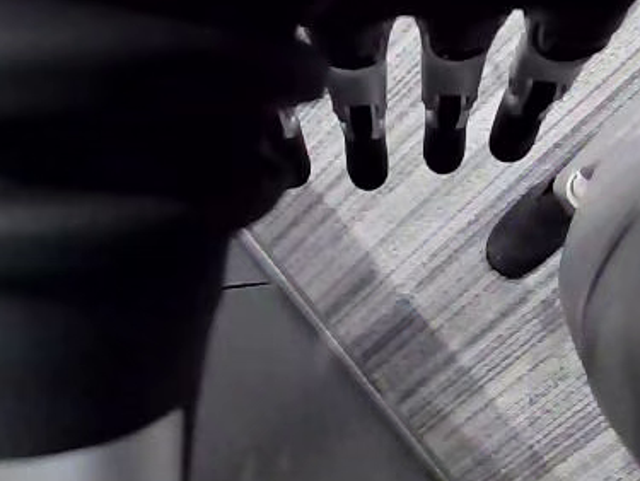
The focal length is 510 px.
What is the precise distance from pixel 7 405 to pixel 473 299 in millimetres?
581

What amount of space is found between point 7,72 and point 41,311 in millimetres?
18

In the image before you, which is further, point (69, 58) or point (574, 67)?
point (574, 67)

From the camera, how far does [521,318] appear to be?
1.841 ft

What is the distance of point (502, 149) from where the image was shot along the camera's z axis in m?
0.181

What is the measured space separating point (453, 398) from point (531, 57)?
52.4 cm

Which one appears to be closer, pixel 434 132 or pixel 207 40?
pixel 207 40

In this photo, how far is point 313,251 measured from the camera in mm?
665

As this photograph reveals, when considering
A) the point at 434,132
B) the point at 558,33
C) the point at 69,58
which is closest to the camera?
the point at 69,58

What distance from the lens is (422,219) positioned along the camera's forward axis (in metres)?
0.617

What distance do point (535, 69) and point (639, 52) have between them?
0.544 meters

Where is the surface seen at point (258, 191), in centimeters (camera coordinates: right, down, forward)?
(-0.6, -0.5, 5.5)

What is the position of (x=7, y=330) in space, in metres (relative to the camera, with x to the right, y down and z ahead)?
(-0.024, 0.007, 0.043)

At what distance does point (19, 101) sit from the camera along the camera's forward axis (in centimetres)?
3.9

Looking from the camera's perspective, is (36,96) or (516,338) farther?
(516,338)

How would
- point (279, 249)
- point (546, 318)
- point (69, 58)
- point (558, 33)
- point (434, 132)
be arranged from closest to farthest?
point (69, 58) < point (558, 33) < point (434, 132) < point (546, 318) < point (279, 249)

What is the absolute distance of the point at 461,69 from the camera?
14.0 centimetres

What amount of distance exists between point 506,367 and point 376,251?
20.7 centimetres

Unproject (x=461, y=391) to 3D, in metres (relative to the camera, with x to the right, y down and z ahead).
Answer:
(0.168, 0.179, 0.583)

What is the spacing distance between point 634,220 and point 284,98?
4.51 inches

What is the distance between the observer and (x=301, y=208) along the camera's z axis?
67.4cm

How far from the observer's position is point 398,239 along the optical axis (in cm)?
62.6

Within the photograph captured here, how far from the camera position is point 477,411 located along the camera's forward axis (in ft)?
1.885
